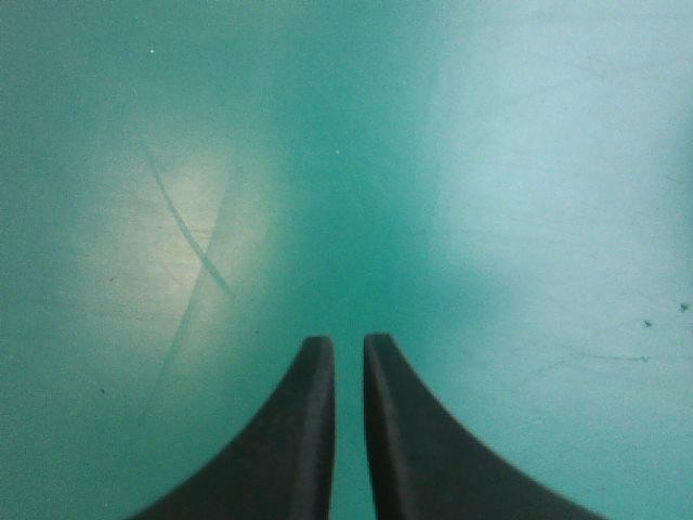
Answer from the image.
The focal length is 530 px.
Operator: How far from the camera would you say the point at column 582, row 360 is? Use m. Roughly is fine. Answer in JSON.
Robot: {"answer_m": 0.19}
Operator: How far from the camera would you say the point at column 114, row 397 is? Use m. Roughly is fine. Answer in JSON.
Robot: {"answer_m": 0.22}
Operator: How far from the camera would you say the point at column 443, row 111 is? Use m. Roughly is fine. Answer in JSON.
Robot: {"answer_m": 0.19}
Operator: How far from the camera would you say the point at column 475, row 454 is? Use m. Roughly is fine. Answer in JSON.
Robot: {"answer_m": 0.07}
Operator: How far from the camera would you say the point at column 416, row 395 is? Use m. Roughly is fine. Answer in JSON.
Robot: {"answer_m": 0.09}
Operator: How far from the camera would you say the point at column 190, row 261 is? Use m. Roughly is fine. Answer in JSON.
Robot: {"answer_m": 0.21}
